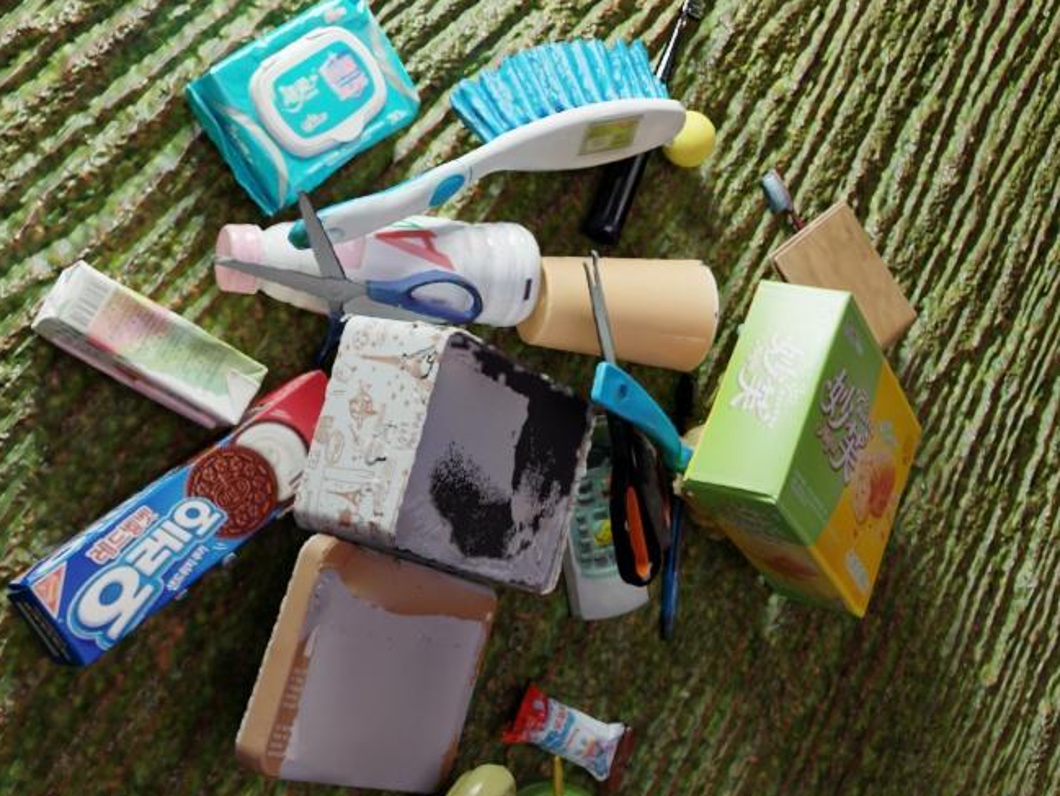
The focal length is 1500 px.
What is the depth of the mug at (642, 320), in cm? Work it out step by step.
Edges: (539, 288), (719, 318)
True size parallel to the image plane ≈ 12.4 cm
Apparent size = √((719 - 539)² + (318 - 288)²) = 182 px
Distance from the camera = focal length × true size / apparent size = 1500 × 12.4 / 182 = 102.2 cm
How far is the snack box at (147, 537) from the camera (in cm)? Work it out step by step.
Edges: (18, 612), (327, 379)
True size parallel to the image plane ≈ 22.0 cm
Apparent size = √((327 - 18)² + (612 - 379)²) = 387 px
Distance from the camera = focal length × true size / apparent size = 1500 × 22.0 / 387 = 85.3 cm
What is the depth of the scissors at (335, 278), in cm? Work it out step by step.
Edges: (214, 258), (482, 307)
True size parallel to the image plane ≈ 16.1 cm
Apparent size = √((482 - 214)² + (307 - 258)²) = 272 px
Distance from the camera = focal length × true size / apparent size = 1500 × 16.1 / 272 = 88.8 cm
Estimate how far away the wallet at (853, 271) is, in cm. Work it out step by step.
Edges: (804, 227), (892, 345)
True size parallel to the image plane ≈ 11.2 cm
Apparent size = √((892 - 804)² + (345 - 227)²) = 147 px
Distance from the camera = focal length × true size / apparent size = 1500 × 11.2 / 147 = 114.3 cm
